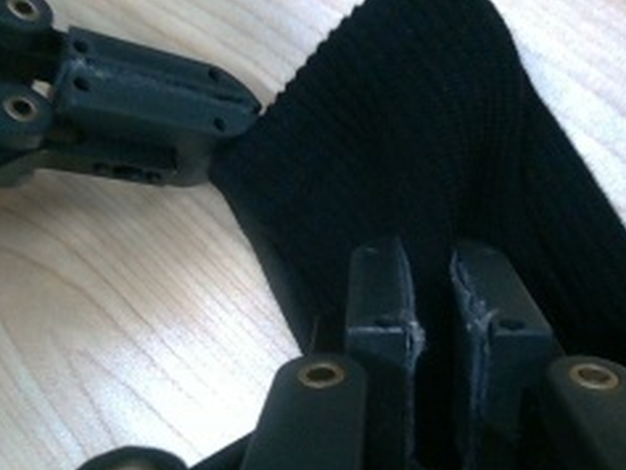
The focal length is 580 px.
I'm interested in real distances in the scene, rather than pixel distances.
> How far is the point at (22, 143) away from the point at (165, 196)?
5 cm
> Find the depth of the point at (46, 246).
15 cm
> Range to the point at (592, 30)?
13 cm
> Find the depth of the point at (165, 196).
15 cm
> From the viewpoint of this shot, is the point at (154, 19) under 6.5 cm away? True or false?
false
> What's the camera's distance to the point at (22, 466)?
14 cm
> What's the z-distance of the point at (246, 51) from the camera?
15 cm
> From the camera, how far is the point at (22, 143)?
10 cm
